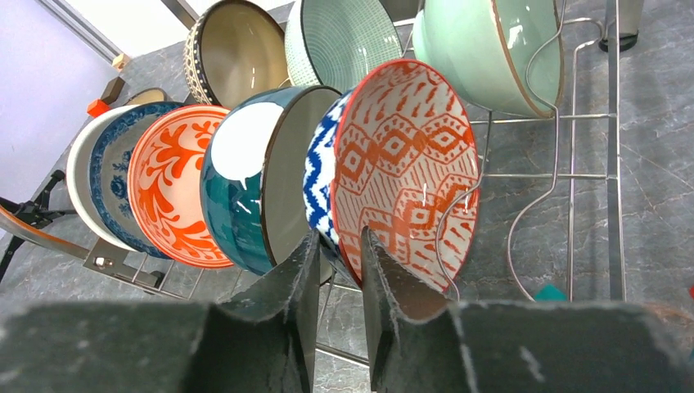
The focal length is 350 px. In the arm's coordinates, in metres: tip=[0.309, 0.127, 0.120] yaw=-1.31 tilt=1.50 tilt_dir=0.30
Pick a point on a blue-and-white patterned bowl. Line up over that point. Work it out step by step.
Blue-and-white patterned bowl: pixel (319, 167)
Spot straight below the gripper: (341, 237)
Error right in the image ≈ 0.006 m, after correcting for the viewing angle (in raw pixels, the point is left of the landing spot)
Error up in the image ≈ 0.013 m
Image right, in the arm's axes = (cos(yaw), sin(yaw)) = (cos(-1.31), sin(-1.31)) = (0.258, -0.966)
Image up, in the arm's axes = (-sin(yaw), cos(yaw)) = (0.966, 0.258)
Move = error right × image right + error up × image up = 0.006 × (0.258, -0.966) + 0.013 × (0.966, 0.258) = (0.014, -0.002) m
New position = tip + move = (0.309, 0.127) + (0.014, -0.002) = (0.323, 0.125) m
Length of the move = √(0.014² + (-0.002)²) = 0.014 m
Lined up before the move (within 0.02 m)? 0.014 < 0.02, so yes
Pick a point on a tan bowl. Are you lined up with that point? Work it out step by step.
Tan bowl: pixel (235, 42)
Spot straight below the gripper: (341, 237)
Error right in the image ≈ -0.103 m
Error up in the image ≈ 0.212 m
Image right, in the arm's axes = (cos(yaw), sin(yaw)) = (cos(-1.31), sin(-1.31)) = (0.258, -0.966)
Image up, in the arm's axes = (-sin(yaw), cos(yaw)) = (0.966, 0.258)
Move = error right × image right + error up × image up = -0.103 × (0.258, -0.966) + 0.212 × (0.966, 0.258) = (0.178, 0.154) m
New position = tip + move = (0.309, 0.127) + (0.178, 0.154) = (0.487, 0.281) m
Length of the move = √(0.178² + 0.154²) = 0.235 m
Lined up (within 0.02 m)? 0.235 ≥ 0.02, so no
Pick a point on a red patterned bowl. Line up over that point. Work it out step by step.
Red patterned bowl: pixel (164, 169)
Spot straight below the gripper: (341, 237)
Error right in the image ≈ -0.132 m
Error up in the image ≈ 0.080 m
Image right, in the arm's axes = (cos(yaw), sin(yaw)) = (cos(-1.31), sin(-1.31)) = (0.258, -0.966)
Image up, in the arm's axes = (-sin(yaw), cos(yaw)) = (0.966, 0.258)
Move = error right × image right + error up × image up = -0.132 × (0.258, -0.966) + 0.080 × (0.966, 0.258) = (0.043, 0.148) m
New position = tip + move = (0.309, 0.127) + (0.043, 0.148) = (0.352, 0.275) m
Length of the move = √(0.043² + 0.148²) = 0.154 m
Lined up before the move (within 0.02 m)? 0.154 ≥ 0.02, so no
